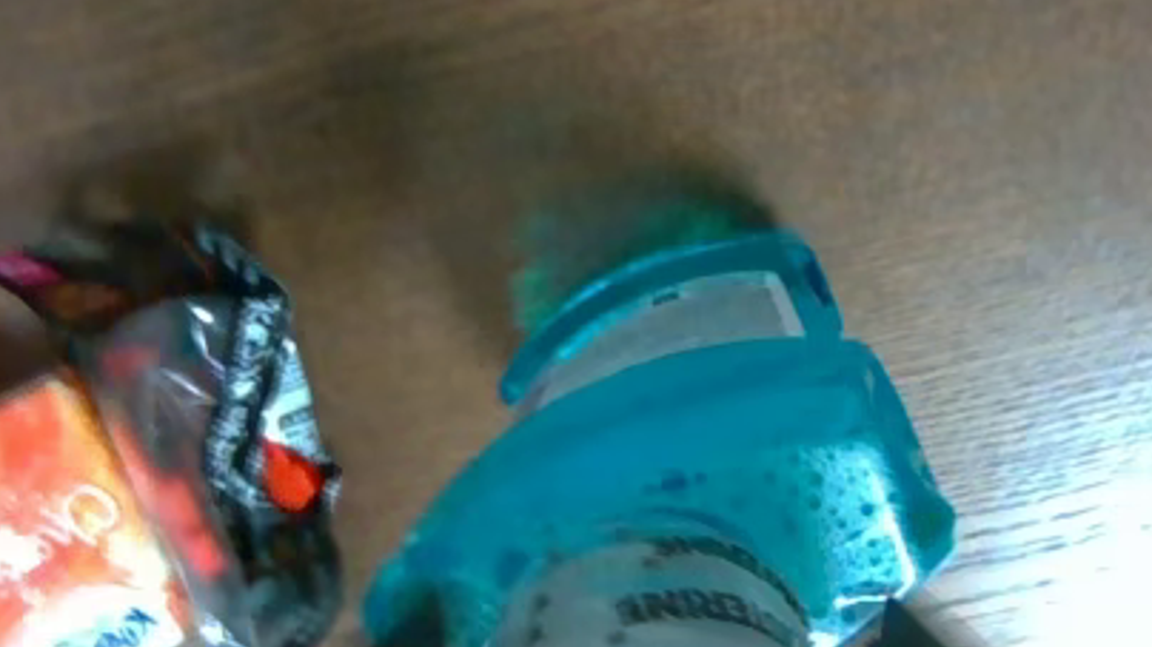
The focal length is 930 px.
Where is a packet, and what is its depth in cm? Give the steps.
Position in the image: (152, 294)
Edge pixels: (101, 227), (312, 644)
Apparent span = √((312 − 101)² + (644 − 227)²) = 467 px
Actual span ≈ 11.1 cm
Distance from the camera = focal length × actual span / apparent span = 930 × 11.1 / 467 = 22.1 cm
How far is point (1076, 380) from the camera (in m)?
0.235
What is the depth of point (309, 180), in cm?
22.9
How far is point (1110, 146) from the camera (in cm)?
22.1
